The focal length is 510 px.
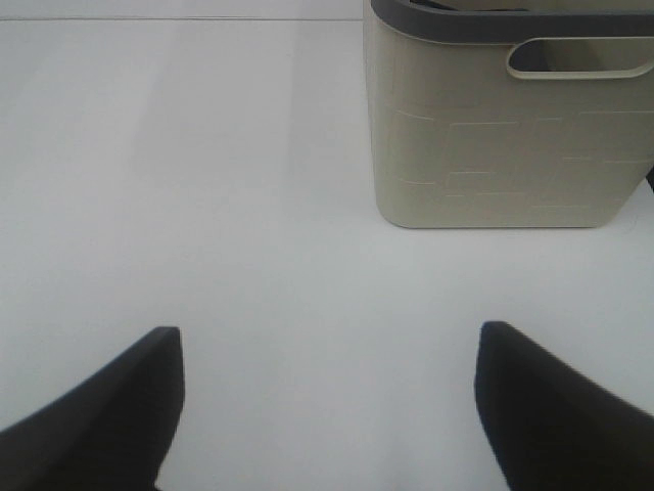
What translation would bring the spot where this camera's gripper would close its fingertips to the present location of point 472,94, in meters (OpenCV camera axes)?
(0.097, -0.120, 0.222)

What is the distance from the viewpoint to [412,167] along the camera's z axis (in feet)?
1.320

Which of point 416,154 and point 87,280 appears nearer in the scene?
point 416,154

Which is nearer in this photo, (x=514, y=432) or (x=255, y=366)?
(x=514, y=432)

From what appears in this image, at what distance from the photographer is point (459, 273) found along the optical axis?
0.438 metres

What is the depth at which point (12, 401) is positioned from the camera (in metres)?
0.365

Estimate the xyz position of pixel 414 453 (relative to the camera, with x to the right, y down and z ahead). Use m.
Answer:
(0.058, 0.150, 0.343)

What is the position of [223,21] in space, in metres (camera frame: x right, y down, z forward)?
(-0.143, -0.283, 0.709)

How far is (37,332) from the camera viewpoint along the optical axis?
0.400m

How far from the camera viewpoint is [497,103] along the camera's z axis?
0.348 metres

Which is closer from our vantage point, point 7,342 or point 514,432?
point 514,432

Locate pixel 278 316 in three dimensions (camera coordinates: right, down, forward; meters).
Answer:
(-0.039, 0.071, 0.410)

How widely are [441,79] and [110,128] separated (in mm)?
383

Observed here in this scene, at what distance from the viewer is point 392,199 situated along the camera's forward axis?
0.443 metres

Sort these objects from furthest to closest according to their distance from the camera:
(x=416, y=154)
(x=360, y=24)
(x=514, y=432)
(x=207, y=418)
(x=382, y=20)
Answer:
(x=360, y=24) > (x=416, y=154) > (x=207, y=418) > (x=382, y=20) > (x=514, y=432)

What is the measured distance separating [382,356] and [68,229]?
30.3 centimetres

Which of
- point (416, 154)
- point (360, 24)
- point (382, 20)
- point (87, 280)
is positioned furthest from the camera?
point (360, 24)

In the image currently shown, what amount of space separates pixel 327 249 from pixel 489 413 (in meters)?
0.343

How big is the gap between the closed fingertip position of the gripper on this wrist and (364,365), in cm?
27.3

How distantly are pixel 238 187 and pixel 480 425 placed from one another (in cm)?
30.0

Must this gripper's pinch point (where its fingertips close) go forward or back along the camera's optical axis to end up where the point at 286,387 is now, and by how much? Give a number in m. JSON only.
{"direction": "forward", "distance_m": 0.252}

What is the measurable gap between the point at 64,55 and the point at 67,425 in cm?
68.8

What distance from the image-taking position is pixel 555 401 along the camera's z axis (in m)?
0.086

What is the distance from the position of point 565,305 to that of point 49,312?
1.360ft

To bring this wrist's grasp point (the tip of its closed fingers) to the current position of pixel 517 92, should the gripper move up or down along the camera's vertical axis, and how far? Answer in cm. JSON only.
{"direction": "up", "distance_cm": 12.1}

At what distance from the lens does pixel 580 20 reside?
30.0 cm

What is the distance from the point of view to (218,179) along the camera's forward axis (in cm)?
51.0
